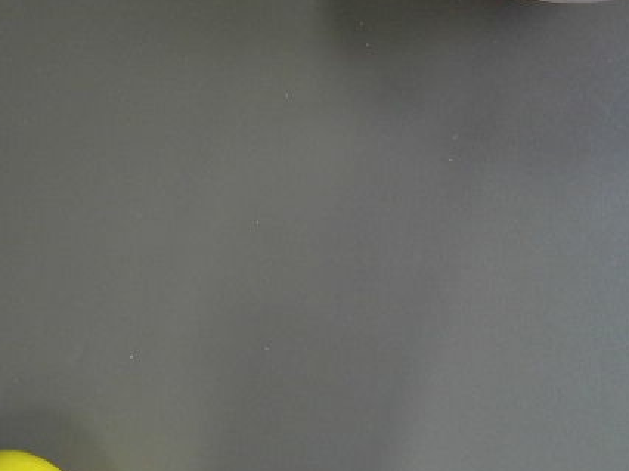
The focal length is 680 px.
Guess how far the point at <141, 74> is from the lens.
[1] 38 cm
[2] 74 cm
1
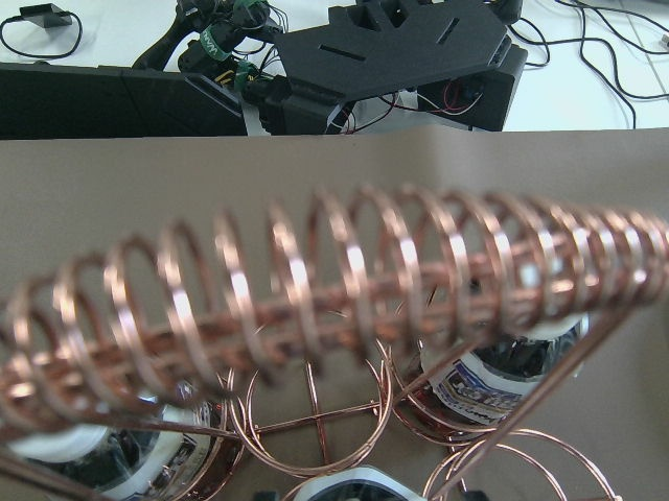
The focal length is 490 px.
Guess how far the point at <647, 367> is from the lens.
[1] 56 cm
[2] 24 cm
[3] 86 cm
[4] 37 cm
4
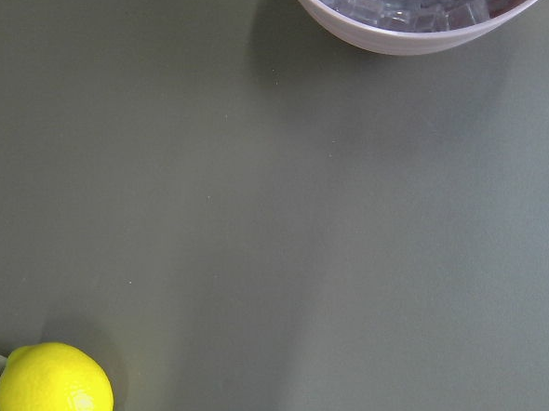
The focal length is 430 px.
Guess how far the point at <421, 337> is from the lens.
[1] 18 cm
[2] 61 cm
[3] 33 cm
3
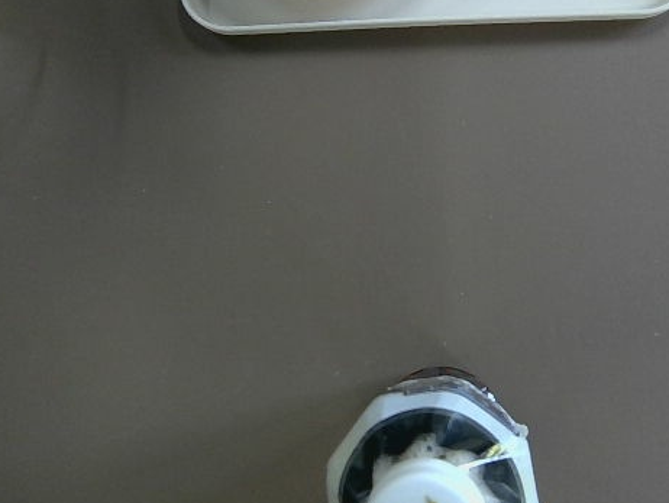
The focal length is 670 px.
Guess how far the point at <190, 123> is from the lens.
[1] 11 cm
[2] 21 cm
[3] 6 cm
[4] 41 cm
4
